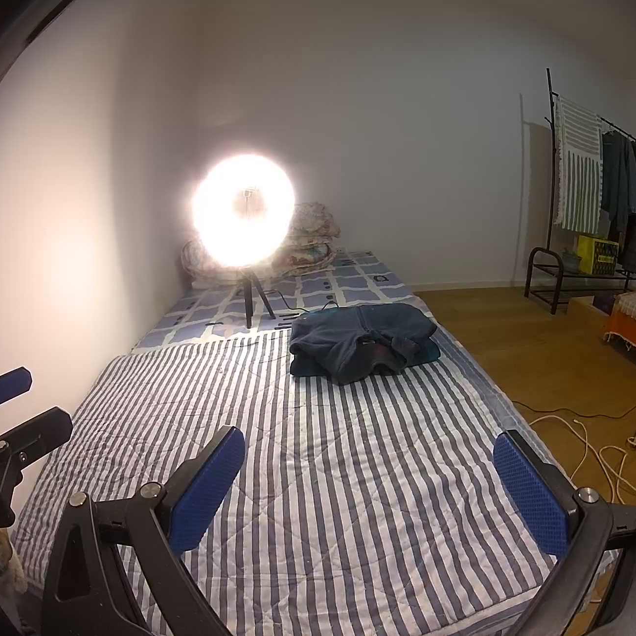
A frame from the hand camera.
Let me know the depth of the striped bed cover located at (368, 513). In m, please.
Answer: Approximately 0.357 m
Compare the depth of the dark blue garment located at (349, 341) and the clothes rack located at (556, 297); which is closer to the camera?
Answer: The dark blue garment
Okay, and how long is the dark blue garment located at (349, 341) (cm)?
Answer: Approximately 31.7 cm
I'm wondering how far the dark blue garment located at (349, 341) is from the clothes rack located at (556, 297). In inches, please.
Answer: Approximately 77.6 in
